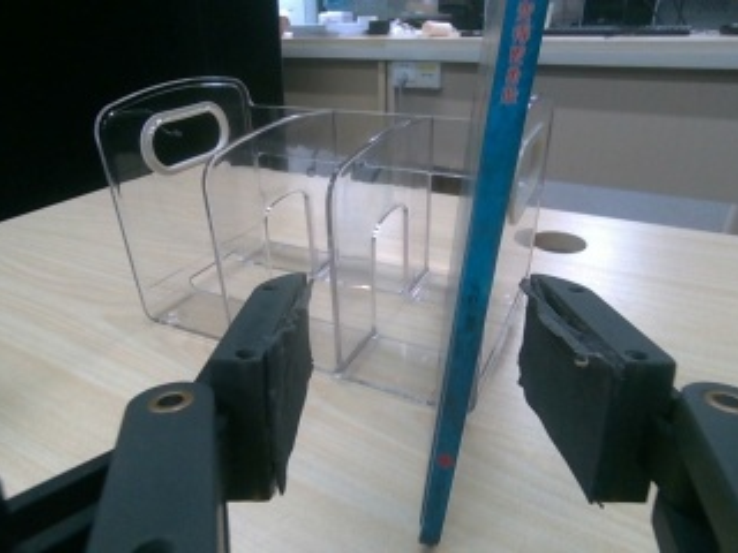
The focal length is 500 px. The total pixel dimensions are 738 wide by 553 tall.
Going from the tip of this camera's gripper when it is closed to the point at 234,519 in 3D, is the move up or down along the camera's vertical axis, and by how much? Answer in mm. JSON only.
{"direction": "down", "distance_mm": 101}

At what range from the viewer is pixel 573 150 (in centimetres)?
153.6

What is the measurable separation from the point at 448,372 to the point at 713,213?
62.06 inches

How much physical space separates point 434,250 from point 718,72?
1270 millimetres

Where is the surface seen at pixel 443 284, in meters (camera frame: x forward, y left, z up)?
(0.388, -0.058, -0.006)

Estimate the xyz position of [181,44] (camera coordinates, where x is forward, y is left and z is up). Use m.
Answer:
(1.404, 0.528, 0.652)

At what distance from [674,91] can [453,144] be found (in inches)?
51.50

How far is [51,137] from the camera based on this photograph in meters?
1.166

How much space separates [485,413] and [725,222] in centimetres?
148.5

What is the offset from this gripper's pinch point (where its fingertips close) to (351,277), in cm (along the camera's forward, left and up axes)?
(18.2, 1.9, 0.6)

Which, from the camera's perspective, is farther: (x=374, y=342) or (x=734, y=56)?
(x=734, y=56)

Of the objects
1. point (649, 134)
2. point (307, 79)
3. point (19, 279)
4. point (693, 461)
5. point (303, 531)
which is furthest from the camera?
point (307, 79)

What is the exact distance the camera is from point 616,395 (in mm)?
71

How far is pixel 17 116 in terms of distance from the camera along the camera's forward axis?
1087mm

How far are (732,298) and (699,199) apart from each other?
1262 millimetres

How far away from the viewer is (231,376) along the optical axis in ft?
0.236

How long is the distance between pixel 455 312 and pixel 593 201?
5.195ft

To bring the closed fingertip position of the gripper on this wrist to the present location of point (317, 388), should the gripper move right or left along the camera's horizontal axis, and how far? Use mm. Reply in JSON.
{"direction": "left", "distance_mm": 39}

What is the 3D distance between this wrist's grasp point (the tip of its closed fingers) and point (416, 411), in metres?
0.176

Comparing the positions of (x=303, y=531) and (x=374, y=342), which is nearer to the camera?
(x=303, y=531)

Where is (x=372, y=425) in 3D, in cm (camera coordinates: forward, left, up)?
(26.6, -0.2, -7.9)

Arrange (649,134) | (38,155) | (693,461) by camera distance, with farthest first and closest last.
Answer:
(649,134) > (38,155) > (693,461)

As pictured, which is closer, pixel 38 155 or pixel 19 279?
pixel 19 279

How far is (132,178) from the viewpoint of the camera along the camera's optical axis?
31.4cm

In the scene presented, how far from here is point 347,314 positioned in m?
0.301

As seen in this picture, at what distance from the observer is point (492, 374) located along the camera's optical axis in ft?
0.976

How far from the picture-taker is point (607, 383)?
7.2cm
